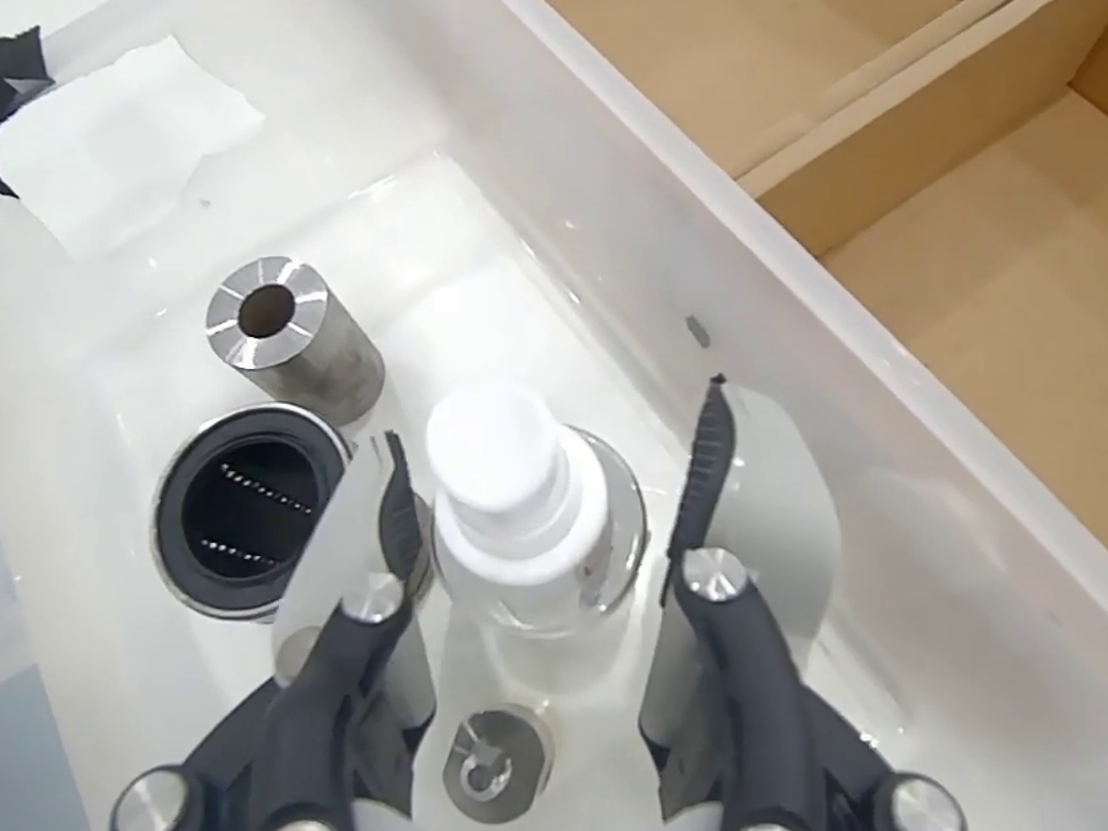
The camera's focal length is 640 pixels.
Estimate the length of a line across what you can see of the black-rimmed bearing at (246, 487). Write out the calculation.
Actual size ≈ 5.0 cm
Edge pixels: (189, 605), (287, 406)
Size in pixels = sqrt((287 - 189)^2 + (605 - 406)^2) = 222 px
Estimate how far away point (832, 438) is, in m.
0.135
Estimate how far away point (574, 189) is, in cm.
18.2
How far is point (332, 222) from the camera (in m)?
0.256
